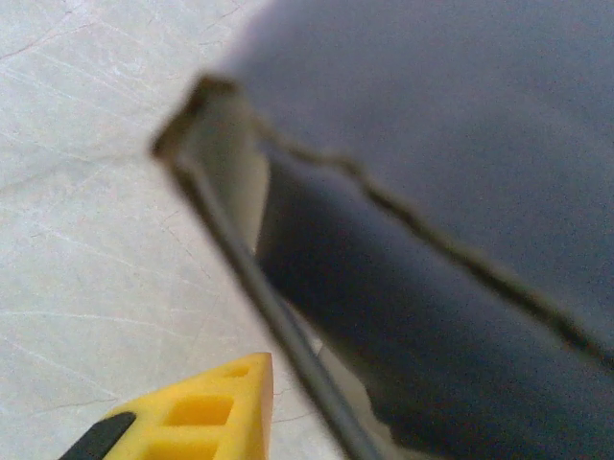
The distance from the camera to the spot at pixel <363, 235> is 13.7 centimeters.
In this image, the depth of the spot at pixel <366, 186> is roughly 14.4 centimeters.
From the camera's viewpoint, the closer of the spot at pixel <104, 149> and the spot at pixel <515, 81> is the spot at pixel <104, 149>.
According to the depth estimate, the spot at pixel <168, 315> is 13.4 centimeters from the camera.
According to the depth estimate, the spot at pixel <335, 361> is 13.3 centimeters from the camera.
